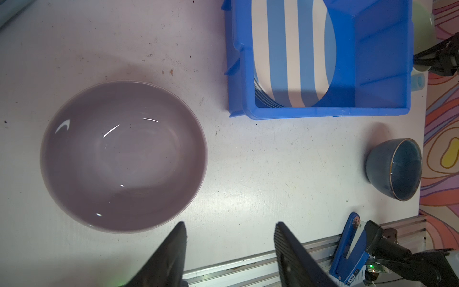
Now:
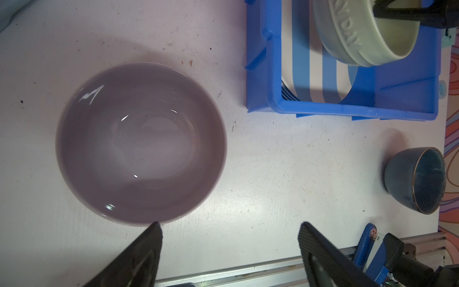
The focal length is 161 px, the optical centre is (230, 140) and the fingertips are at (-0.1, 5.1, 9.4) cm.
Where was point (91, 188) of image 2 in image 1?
[78, 201]
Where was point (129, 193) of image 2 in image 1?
[117, 202]
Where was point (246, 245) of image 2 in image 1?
[235, 241]
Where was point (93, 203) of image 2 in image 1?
[80, 215]
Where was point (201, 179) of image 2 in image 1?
[185, 184]
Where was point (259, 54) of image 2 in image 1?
[236, 63]
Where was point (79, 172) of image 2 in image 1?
[65, 188]
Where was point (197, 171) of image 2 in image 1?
[182, 177]
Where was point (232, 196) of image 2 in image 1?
[219, 197]
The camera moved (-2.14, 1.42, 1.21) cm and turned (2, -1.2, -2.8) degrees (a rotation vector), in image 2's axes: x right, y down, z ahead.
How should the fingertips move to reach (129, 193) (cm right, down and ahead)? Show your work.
Same point in image 1: (117, 202)
Lens distortion: small, but non-square pixels can throw off triangulation
Depth ~ 19.1 cm
Right of the camera ~ -12.1 cm
Down from the camera ~ 5.9 cm
From the fingertips = (right, down, depth) - fingertips = (-12.1, 5.9, 19.1) - (-0.1, 5.1, 9.4) = (-12.0, 0.8, 9.7) cm
Between the fingers? no
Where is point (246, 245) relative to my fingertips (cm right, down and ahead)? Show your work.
Same point in image 1: (235, 241)
Lens distortion: small
Without the rotation = (235, 241) rotated by (-2, 1.2, 2.8) degrees = (233, 249)
Shift in x = 233 - 246 = -13 px
Pixels from centre = 233 - 230 = 3 px
Depth = (focal length * move right - pixels from centre * move ahead) / shift = (161 * (-2.14) - 3 * 1.21) / (-13) = (-344.54 - 3.63) / (-13) = -348.17 / (-13) = 26.8 cm
Right of the camera ~ 2.6 cm
Down from the camera ~ 16.3 cm
From the fingertips = (right, down, depth) - fingertips = (2.6, 16.3, 26.8) - (-0.1, 5.1, 9.4) = (2.7, 11.2, 17.4) cm
Between the fingers? no
